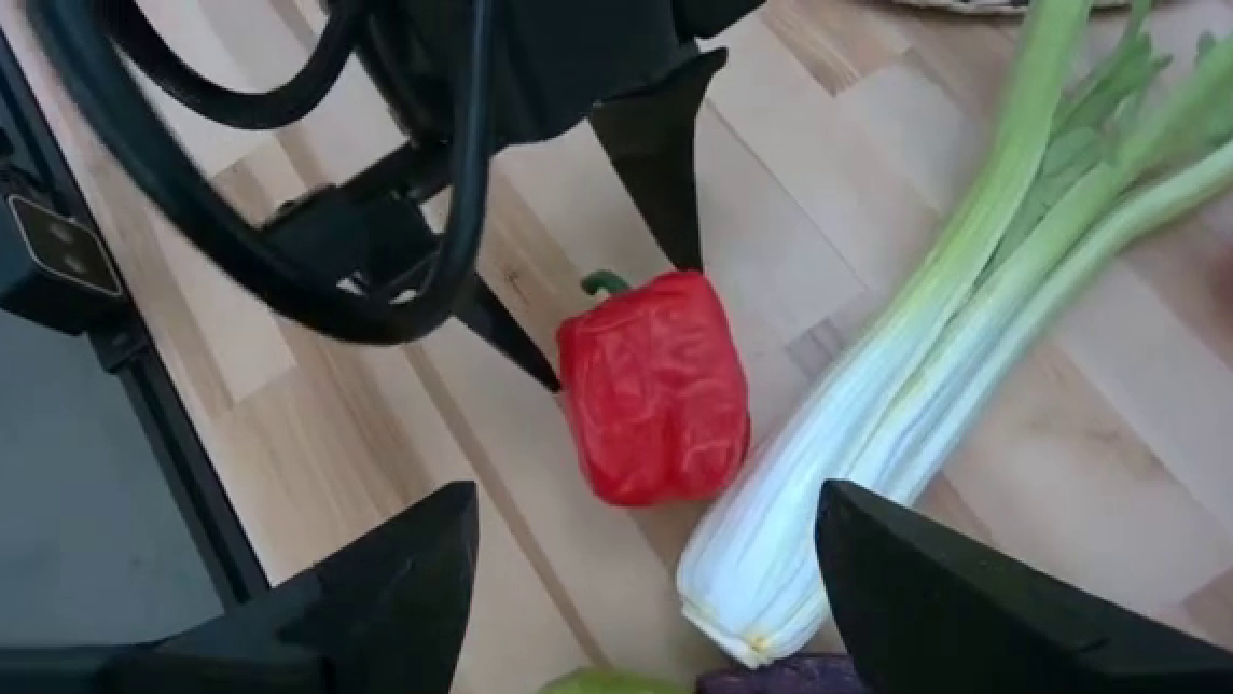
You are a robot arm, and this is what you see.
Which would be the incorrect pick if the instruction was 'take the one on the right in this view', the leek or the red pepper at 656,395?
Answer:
the red pepper
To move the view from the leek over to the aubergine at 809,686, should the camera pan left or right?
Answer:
left
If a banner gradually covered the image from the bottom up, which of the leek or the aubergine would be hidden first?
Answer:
the aubergine
